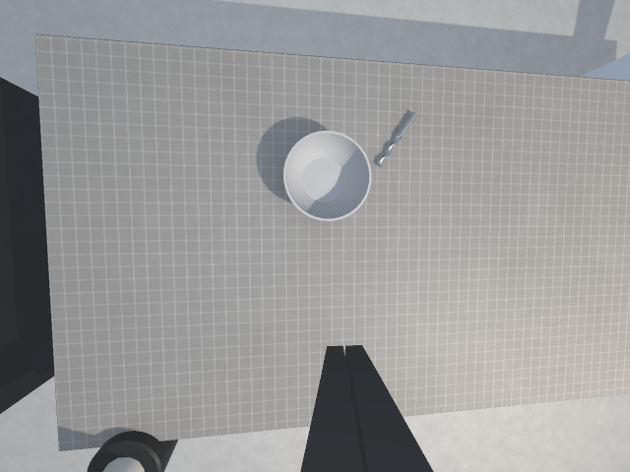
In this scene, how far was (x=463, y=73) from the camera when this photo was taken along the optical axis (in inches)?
16.17

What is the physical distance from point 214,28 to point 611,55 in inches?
69.97

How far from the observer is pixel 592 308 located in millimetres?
465

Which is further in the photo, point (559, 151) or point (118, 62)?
point (559, 151)

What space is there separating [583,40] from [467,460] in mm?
2016

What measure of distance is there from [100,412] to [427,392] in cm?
46.1

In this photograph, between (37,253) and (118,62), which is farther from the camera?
(37,253)

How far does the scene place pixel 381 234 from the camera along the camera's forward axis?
408 mm

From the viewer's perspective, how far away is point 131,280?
0.366 meters

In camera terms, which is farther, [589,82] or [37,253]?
[37,253]

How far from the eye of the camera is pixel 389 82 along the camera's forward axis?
1.302 feet

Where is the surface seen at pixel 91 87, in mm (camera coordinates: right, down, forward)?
(-276, -184, 347)

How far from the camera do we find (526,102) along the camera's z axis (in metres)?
0.427

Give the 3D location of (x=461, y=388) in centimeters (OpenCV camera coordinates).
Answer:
(22.9, 24.0, 44.1)

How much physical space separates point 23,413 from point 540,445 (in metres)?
2.255

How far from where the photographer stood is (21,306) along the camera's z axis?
1.614 ft

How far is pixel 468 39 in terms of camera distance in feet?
3.952
